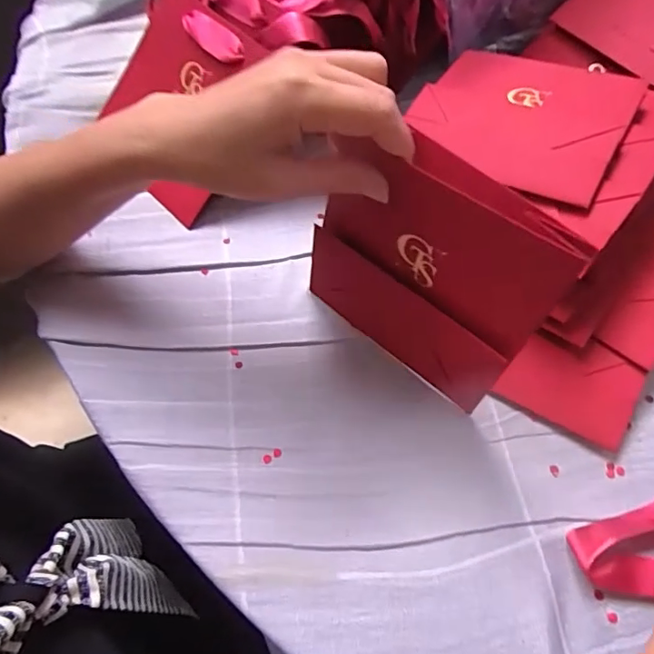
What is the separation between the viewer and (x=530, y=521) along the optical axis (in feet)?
0.979

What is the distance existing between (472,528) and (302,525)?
0.098 m

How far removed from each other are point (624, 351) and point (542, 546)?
0.135m

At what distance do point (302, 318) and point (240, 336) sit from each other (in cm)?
4.5

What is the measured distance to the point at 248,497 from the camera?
30.3cm

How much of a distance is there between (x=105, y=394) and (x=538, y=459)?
27.6cm

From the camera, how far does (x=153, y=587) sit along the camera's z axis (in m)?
0.342

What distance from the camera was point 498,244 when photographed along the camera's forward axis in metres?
0.240

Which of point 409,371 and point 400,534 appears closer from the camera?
point 400,534

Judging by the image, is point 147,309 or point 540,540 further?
point 147,309

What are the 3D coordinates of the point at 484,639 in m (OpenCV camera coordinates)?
(0.083, 0.164, 0.269)

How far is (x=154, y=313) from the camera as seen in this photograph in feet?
1.177

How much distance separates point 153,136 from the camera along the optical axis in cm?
25.0

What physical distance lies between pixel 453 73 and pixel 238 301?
242mm

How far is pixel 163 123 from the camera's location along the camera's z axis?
25.1cm

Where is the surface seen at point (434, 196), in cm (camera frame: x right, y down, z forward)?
(5.1, -6.1, 24.1)

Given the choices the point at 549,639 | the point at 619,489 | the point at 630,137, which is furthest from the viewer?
the point at 630,137

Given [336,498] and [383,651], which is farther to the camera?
[336,498]

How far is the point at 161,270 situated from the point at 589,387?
30.4cm

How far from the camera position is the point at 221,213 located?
40.3 cm

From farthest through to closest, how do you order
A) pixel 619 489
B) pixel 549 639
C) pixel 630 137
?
1. pixel 630 137
2. pixel 619 489
3. pixel 549 639

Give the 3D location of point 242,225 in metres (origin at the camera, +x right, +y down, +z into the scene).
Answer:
(-0.065, -0.079, 0.397)

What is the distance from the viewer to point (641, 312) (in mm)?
339
